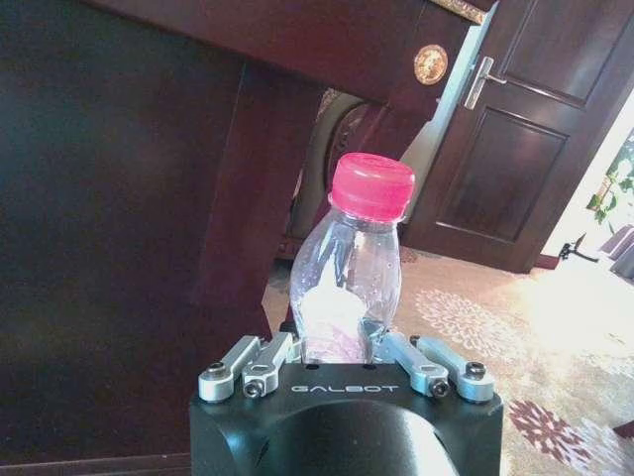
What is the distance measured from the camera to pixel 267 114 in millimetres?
770

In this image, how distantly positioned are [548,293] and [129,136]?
89.26 inches

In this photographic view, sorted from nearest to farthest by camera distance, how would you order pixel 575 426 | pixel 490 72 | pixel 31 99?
pixel 31 99 < pixel 575 426 < pixel 490 72

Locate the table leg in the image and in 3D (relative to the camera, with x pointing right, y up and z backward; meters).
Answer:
(253, 198), at (-0.134, 0.092, -0.870)

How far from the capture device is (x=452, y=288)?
179.9cm

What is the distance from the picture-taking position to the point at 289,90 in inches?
30.16

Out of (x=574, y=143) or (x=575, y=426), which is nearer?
(x=575, y=426)

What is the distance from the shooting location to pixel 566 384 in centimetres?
132.5

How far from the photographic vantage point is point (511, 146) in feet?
6.540

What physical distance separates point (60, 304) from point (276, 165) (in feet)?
1.720

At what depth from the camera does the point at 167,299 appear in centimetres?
90.4

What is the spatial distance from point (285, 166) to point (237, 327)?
1.330 ft

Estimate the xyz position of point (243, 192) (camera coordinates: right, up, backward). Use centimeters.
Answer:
(-15.2, 10.3, -84.9)

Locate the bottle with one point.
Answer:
(349, 283)

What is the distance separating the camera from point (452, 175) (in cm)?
202.5

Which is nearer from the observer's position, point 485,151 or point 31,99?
point 31,99

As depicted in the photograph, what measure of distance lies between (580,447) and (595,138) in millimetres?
1673

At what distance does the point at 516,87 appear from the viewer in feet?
6.152

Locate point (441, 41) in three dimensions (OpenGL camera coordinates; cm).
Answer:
(14.7, 22.6, -43.8)
